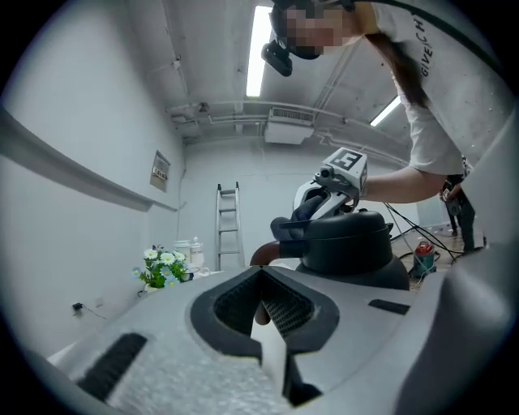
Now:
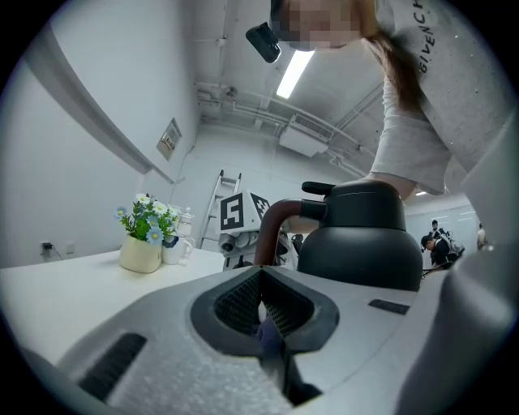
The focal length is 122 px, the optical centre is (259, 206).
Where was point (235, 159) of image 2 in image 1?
[228, 169]
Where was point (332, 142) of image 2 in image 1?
[316, 123]
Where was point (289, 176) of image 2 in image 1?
[284, 169]
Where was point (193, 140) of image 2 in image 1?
[182, 164]
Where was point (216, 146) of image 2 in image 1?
[206, 162]
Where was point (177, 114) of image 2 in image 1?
[159, 146]
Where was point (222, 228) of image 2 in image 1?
moved
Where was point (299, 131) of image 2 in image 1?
[281, 123]
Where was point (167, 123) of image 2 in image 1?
[153, 157]
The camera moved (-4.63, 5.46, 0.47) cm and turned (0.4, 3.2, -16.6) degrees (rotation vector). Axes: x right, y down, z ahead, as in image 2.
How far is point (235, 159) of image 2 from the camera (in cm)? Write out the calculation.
In image 1: (228, 169)
Lens distortion: small
Corrected for the turn = (228, 169) rotated by (-0.4, -3.2, 16.6) degrees = (233, 161)
Parallax in x = 233 - 235 = -2 px, too small to triangulate
Depth by eye ≈ 242.1 cm
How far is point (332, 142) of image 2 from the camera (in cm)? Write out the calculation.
In image 1: (316, 123)
Lens distortion: too large to triangulate
Depth by eye ≈ 252.9 cm
